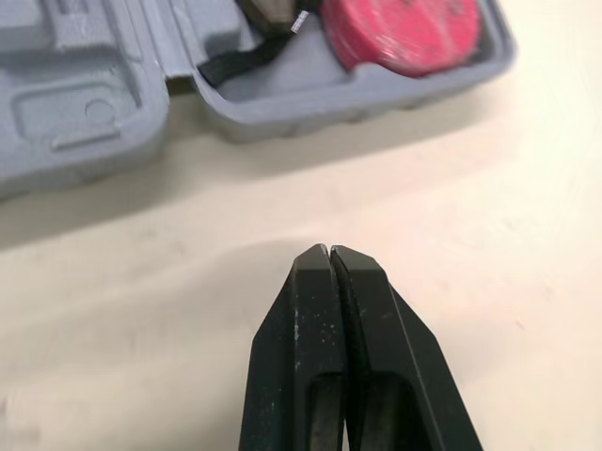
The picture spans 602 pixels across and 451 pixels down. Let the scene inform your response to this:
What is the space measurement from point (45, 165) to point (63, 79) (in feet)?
0.104

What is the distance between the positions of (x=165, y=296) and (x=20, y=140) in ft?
0.186

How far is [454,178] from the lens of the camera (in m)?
0.138

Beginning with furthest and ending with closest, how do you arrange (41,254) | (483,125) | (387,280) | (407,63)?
(483,125), (407,63), (41,254), (387,280)

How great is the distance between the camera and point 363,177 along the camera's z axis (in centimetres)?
12.8

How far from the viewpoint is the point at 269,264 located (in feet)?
0.373

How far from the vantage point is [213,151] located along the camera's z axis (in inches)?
4.58

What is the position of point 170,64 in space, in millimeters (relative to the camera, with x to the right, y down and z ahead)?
(-36, -45, 100)

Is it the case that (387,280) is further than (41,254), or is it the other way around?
(41,254)

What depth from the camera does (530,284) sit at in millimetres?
137

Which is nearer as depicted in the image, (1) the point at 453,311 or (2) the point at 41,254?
(2) the point at 41,254

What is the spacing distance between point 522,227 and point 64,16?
167 mm

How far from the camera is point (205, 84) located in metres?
0.103

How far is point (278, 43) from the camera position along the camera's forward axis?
0.400 feet

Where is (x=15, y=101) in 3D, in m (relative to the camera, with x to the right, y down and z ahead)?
(-0.078, -0.035, 0.098)

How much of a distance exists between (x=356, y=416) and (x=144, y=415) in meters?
0.065

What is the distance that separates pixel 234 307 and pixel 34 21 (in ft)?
0.311

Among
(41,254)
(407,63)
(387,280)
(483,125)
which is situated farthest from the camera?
(483,125)

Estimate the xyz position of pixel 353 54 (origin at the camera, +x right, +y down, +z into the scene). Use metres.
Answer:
(0.018, -0.059, 0.125)

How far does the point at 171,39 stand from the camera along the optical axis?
103 millimetres

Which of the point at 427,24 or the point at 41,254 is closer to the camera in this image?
the point at 41,254

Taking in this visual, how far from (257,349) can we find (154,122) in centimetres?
6.5

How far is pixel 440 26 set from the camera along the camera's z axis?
0.416 feet
